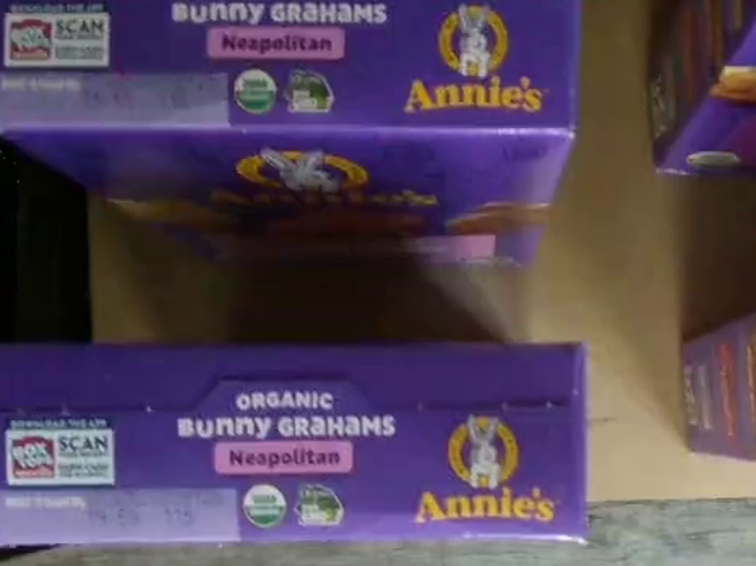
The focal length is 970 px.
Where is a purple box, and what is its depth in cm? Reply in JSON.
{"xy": [127, 443], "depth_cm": 22.3}
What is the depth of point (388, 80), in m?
0.225
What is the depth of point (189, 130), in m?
0.229
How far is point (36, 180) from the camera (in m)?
0.392
